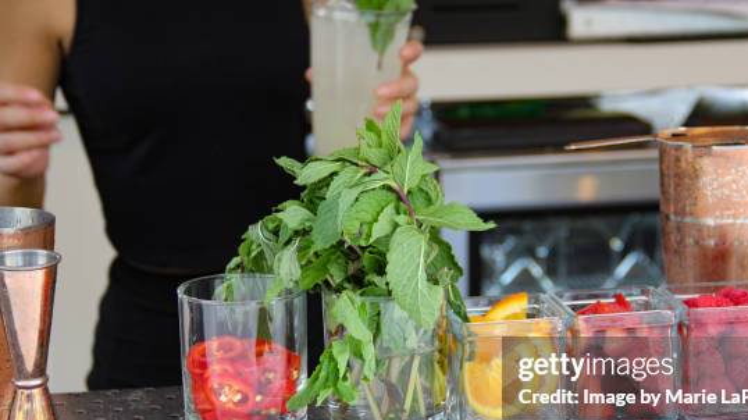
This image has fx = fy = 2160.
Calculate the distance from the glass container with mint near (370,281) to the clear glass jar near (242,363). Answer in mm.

Approximately 96 mm

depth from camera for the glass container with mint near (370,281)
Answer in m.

Approximately 1.363 m

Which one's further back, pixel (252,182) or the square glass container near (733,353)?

Pixel (252,182)

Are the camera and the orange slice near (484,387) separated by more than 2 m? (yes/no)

No

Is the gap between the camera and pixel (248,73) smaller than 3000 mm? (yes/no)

Yes

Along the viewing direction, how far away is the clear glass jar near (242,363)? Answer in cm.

Approximately 134.2 cm

